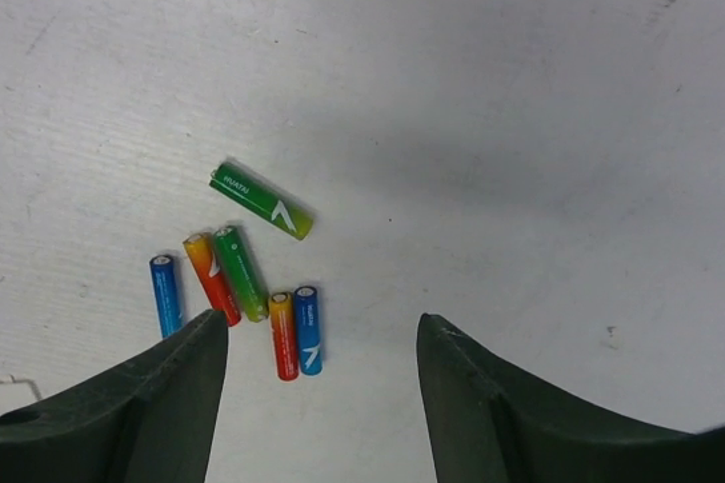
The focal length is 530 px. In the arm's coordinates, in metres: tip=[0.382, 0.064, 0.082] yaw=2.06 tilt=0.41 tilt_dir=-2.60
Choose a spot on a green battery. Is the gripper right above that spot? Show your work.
Green battery: pixel (231, 180)
Going straight down, the gripper lands at: (326, 220)
Error right in the picture: about -0.036 m
Error up in the picture: about 0.019 m
Picture right, in the arm's axes = (cos(yaw), sin(yaw)) = (cos(2.06), sin(2.06)) = (-0.470, 0.883)
Picture up, in the arm's axes = (-sin(yaw), cos(yaw)) = (-0.883, -0.470)
Move = error right * picture right + error up * picture up = -0.036 * (-0.470, 0.883) + 0.019 * (-0.883, -0.470) = (0.000, -0.041) m
Target = tip + move = (0.382, 0.064) + (0.000, -0.041) = (0.382, 0.023) m
Length of the move = sqrt(0.000^2 + (-0.041)^2) = 0.041 m
Lined up (within 0.02 m)? 0.041 >= 0.02, so no
